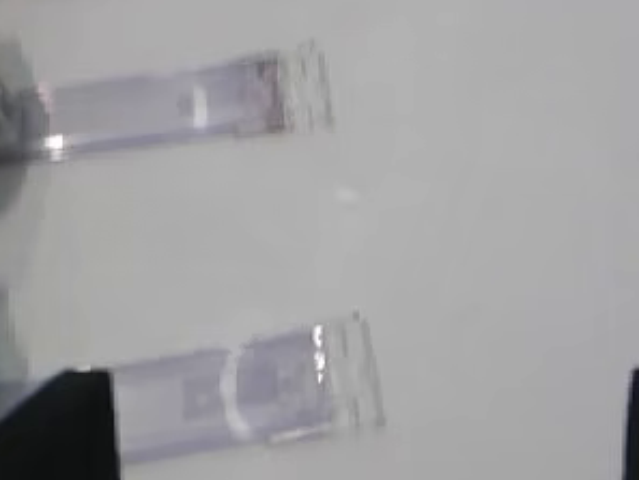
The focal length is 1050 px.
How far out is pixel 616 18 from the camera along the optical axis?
415 mm

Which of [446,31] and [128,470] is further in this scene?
[446,31]

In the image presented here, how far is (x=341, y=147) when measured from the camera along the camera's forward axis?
392mm

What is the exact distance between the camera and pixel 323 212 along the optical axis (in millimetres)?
376

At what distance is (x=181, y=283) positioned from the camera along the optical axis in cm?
36.5

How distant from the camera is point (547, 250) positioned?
0.359 meters

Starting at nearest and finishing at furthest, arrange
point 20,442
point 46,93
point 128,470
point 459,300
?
1. point 20,442
2. point 128,470
3. point 459,300
4. point 46,93

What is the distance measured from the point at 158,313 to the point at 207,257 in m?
0.027

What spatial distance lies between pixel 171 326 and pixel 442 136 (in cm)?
12.2

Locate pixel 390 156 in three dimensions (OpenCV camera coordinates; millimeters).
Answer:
(26, -31, 387)

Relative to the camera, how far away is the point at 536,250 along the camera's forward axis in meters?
0.359

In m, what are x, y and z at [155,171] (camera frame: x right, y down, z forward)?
(-0.061, -0.026, 0.393)

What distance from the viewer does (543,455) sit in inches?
12.61

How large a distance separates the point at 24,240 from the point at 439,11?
0.185 meters

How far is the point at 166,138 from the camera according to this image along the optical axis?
0.401 m

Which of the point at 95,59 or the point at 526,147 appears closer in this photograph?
the point at 526,147

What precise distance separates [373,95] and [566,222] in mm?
92

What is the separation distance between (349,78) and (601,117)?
0.098m

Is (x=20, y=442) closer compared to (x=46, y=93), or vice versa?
(x=20, y=442)

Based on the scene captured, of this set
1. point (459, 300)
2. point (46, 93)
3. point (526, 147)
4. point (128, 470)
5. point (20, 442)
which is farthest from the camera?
point (46, 93)

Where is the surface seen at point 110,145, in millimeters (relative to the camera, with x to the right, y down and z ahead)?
(-79, -36, 401)

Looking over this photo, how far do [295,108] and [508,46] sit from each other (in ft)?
0.291

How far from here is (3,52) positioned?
432mm
